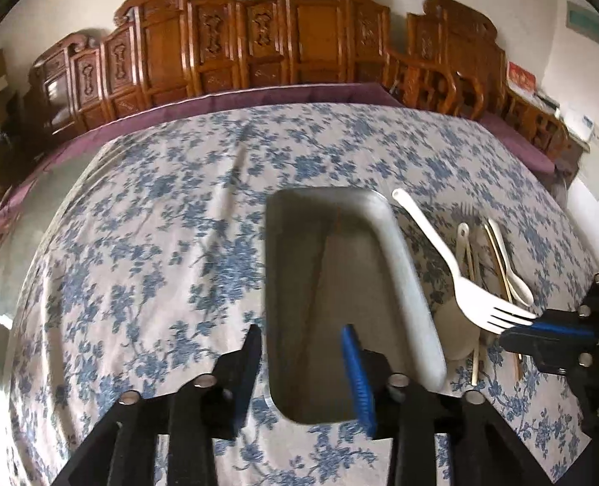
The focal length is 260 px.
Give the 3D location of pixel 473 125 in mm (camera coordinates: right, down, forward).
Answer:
(510, -366, 591)

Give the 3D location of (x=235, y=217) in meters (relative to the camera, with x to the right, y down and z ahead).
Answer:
(-0.078, -0.031, 0.309)

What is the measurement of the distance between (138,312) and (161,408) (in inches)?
7.98

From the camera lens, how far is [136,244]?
0.935ft

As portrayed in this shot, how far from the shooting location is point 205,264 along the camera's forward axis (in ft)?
0.866

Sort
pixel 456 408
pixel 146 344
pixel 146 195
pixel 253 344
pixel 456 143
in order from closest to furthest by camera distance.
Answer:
pixel 456 408 < pixel 253 344 < pixel 146 344 < pixel 146 195 < pixel 456 143

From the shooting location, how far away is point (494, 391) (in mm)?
168

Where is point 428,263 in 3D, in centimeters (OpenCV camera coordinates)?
(14.6, 2.1, 26.8)

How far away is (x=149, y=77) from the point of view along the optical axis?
2.980 ft

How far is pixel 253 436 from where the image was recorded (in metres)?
0.159

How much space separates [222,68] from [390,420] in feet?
4.270

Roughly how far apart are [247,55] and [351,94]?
50.4 cm

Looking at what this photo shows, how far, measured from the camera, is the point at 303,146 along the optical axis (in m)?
0.423

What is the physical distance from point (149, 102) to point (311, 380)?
4.449 ft

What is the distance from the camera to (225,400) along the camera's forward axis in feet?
0.236

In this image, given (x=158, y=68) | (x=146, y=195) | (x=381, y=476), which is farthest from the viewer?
(x=158, y=68)

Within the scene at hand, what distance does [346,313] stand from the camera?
23.0 cm

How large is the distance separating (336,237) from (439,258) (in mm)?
124

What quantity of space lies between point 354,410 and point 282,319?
102 mm

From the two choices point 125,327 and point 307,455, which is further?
point 125,327

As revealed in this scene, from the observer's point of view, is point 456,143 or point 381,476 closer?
point 381,476

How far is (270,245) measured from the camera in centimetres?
23.5

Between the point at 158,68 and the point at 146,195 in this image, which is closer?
the point at 146,195
